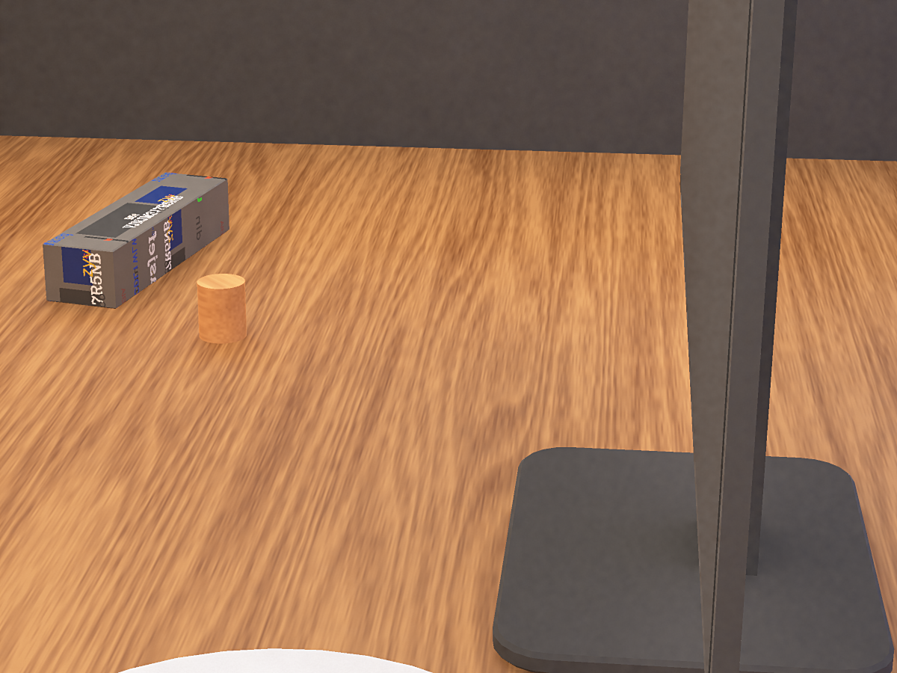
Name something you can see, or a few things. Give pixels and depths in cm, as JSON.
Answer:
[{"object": "box", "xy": [135, 240], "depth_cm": 124.4}, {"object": "monitor", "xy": [635, 509], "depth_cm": 93.1}]

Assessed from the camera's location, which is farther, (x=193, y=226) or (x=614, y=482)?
(x=193, y=226)

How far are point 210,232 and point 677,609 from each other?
24.26 inches

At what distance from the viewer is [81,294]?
1.232m

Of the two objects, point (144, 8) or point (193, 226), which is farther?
point (144, 8)

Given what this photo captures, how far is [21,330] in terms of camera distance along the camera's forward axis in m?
1.190

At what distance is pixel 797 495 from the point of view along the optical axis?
3.109 ft

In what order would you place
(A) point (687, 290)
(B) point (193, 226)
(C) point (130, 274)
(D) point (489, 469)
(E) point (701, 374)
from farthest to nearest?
1. (B) point (193, 226)
2. (C) point (130, 274)
3. (D) point (489, 469)
4. (A) point (687, 290)
5. (E) point (701, 374)

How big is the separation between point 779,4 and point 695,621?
0.389 m

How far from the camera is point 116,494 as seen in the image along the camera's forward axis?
0.966 metres

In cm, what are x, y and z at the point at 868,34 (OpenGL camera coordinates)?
(33.9, 24.4, -154.9)

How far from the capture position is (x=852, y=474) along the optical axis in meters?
0.996

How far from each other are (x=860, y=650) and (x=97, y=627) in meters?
0.328

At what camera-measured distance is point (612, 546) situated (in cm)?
89.3

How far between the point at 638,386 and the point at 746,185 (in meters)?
0.597

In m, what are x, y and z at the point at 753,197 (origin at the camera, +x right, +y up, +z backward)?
(0.082, 0.038, -0.518)

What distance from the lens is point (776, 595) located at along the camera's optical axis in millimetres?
849

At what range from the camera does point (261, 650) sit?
77.2 cm
